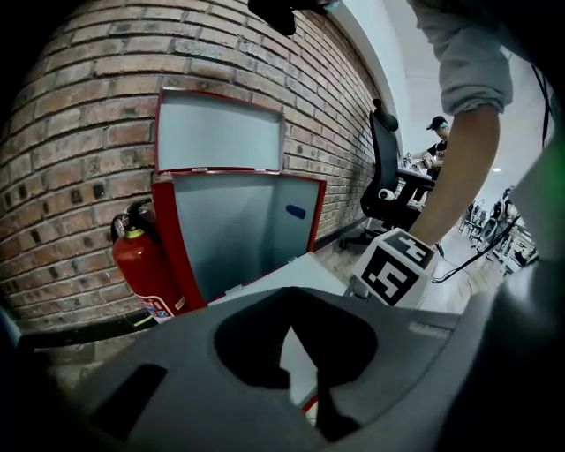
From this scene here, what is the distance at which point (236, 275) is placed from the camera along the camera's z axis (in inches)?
18.46

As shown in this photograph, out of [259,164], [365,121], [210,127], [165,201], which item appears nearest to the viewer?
[165,201]

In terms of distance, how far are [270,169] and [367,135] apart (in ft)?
3.459

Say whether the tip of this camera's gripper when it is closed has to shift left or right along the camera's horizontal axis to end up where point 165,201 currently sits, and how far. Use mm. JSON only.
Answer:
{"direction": "left", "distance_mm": 138}

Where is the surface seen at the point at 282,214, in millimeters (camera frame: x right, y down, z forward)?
(-7, -33, 467)

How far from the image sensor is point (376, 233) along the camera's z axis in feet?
3.373

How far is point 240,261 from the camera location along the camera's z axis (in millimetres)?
461

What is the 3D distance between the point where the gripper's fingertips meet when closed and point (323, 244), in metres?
0.945

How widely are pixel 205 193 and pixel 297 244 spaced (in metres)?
0.315

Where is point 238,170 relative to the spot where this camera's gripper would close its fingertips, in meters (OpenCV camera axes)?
(-0.127, -0.193, 0.214)

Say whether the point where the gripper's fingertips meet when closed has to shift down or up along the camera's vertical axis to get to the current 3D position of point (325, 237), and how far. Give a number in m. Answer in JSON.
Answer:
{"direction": "down", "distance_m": 0.053}

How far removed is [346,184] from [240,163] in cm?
82.4

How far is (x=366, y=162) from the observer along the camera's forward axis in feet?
3.469

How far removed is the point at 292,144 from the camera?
468mm

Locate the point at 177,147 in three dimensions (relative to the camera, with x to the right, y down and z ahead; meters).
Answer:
(-0.247, -0.176, 0.232)

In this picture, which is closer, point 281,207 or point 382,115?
point 281,207

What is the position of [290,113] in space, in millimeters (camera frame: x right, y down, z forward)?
(25, -406, 404)

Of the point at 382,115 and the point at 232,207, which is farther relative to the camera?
the point at 382,115

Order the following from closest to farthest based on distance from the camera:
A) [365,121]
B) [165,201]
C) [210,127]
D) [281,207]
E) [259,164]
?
[165,201] < [210,127] < [259,164] < [281,207] < [365,121]

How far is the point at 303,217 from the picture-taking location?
1.317 feet

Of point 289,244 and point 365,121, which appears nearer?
point 289,244

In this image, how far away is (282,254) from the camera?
522 mm

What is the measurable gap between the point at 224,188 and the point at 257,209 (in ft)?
0.424

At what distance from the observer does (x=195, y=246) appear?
0.329m

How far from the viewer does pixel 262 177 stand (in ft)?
1.304

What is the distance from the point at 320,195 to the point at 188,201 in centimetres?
33.0
